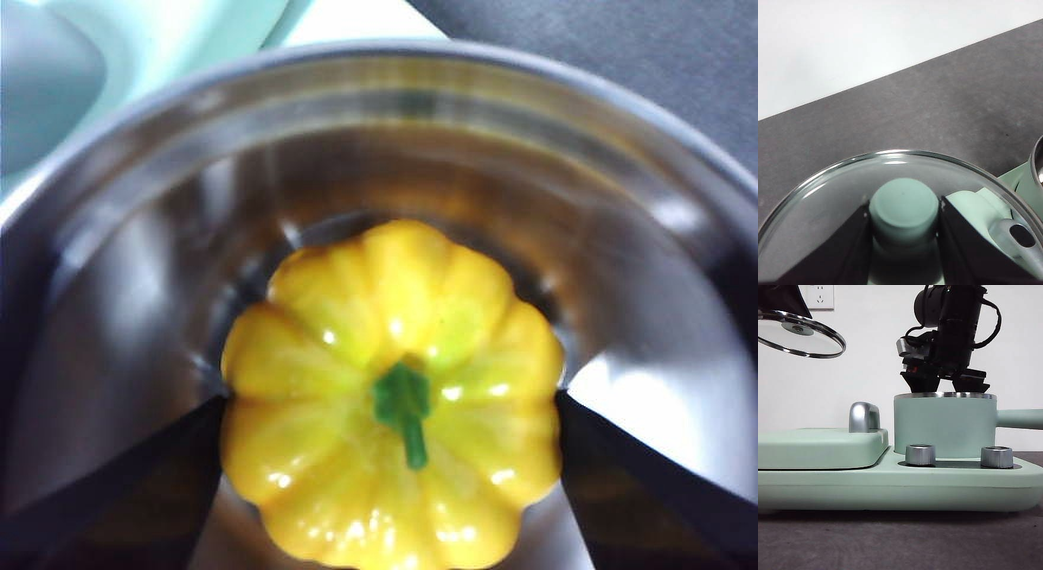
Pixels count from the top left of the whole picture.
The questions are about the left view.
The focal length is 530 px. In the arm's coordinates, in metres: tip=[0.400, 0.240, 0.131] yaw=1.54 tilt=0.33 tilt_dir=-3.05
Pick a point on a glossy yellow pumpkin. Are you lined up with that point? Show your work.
Glossy yellow pumpkin: at (393, 390)
Where the gripper would land: (392, 412)
Gap right in the image ≈ 0.001 m
Gap up in the image ≈ 0.011 m
Image right, in the arm's axes = (cos(yaw), sin(yaw)) = (cos(1.54), sin(1.54)) = (0.031, 1.000)
Image up, in the arm's axes = (-sin(yaw), cos(yaw)) = (-1.000, 0.031)
Move = gap right * image right + gap up * image up = 0.001 * (0.031, 1.000) + 0.011 * (-1.000, 0.031) = (-0.011, 0.001) m
Target = tip + move = (0.400, 0.240) + (-0.011, 0.001) = (0.389, 0.241) m
Length of the move = sqrt((-0.011)^2 + 0.001^2) = 0.011 m
Lined up (within 0.02 m)? 0.011 < 0.02, so yes
